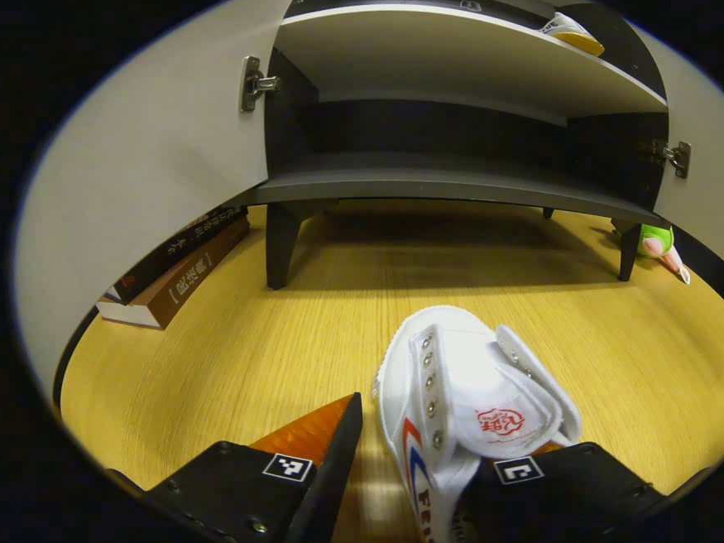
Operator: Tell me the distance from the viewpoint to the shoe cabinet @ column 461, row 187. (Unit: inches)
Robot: 7.1
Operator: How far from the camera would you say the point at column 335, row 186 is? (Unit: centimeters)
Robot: 19.0
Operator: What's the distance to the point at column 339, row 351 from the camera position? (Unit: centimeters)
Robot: 19.7
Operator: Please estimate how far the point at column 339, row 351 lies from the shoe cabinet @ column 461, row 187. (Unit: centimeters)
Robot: 17.1
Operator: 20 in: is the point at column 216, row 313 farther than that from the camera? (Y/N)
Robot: N
